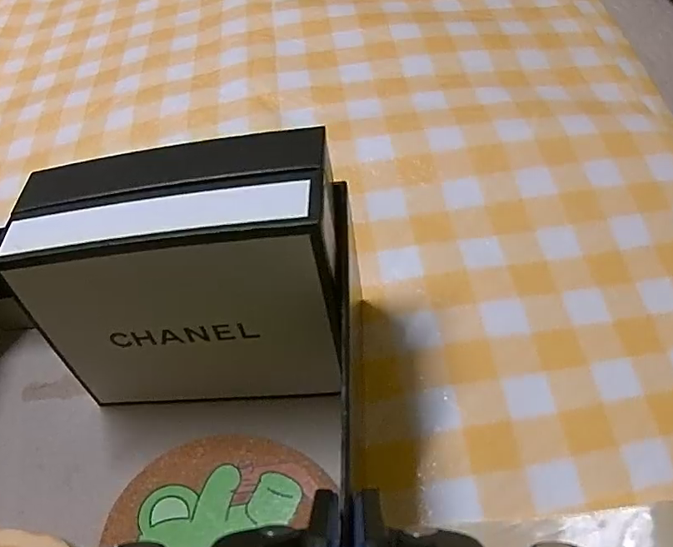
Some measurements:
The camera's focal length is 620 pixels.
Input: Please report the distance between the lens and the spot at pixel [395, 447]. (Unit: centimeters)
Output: 22.9 cm
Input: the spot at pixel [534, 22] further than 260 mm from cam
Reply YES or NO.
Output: YES
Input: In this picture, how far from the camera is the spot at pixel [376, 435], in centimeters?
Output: 23.4 cm
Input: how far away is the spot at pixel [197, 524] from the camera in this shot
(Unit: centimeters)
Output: 20.8 cm
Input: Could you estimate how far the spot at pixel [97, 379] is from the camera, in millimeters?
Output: 239 mm
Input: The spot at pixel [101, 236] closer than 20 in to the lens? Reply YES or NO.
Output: YES
